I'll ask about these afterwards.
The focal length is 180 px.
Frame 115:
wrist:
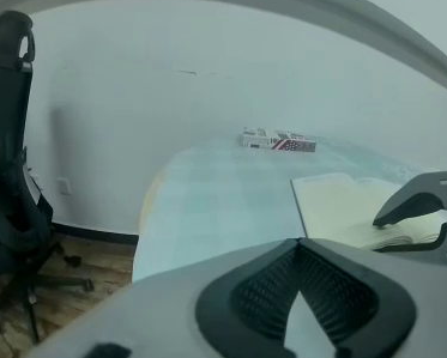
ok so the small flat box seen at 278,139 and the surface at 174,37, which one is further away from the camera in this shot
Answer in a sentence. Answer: Comparing the surface at 174,37 and the small flat box seen at 278,139, the more distant object is the surface at 174,37.
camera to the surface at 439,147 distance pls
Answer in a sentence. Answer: The estimated depth of the surface at 439,147 from the camera is 82.2 cm.
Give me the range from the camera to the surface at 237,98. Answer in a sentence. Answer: In this image, the depth of the surface at 237,98 is roughly 79.6 cm.
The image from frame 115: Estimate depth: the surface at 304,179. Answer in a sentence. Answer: The distance from the camera to the surface at 304,179 is 37.2 cm.
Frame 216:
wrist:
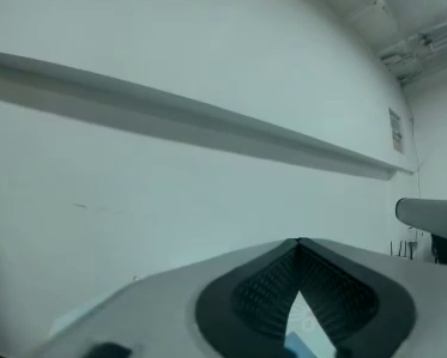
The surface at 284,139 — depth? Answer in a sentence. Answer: Relative to the camera, the surface at 284,139 sits at a depth of 109.2 cm.
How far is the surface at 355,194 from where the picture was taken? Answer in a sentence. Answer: Seen from the camera, the surface at 355,194 lies at a depth of 128.1 cm.
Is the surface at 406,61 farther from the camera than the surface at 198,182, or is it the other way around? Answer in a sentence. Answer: Comparing the surface at 198,182 and the surface at 406,61, the more distant object is the surface at 406,61.
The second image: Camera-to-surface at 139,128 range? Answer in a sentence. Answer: The surface at 139,128 is at a depth of 85.0 cm.
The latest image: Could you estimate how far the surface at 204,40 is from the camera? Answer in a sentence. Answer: The depth of the surface at 204,40 is 78.3 cm.
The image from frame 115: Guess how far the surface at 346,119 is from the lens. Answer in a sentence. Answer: The distance from the camera to the surface at 346,119 is 79.9 cm.
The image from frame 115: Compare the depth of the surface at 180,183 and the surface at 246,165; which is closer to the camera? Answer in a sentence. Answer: Between the surface at 180,183 and the surface at 246,165, the lens is nearest to the surface at 180,183.
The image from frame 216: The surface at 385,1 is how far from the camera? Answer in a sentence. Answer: The surface at 385,1 appears at a camera distance of 72.0 cm.
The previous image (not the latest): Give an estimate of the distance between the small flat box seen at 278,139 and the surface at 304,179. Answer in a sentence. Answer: The vector from the small flat box seen at 278,139 to the surface at 304,179 has a length of 23.3 cm.
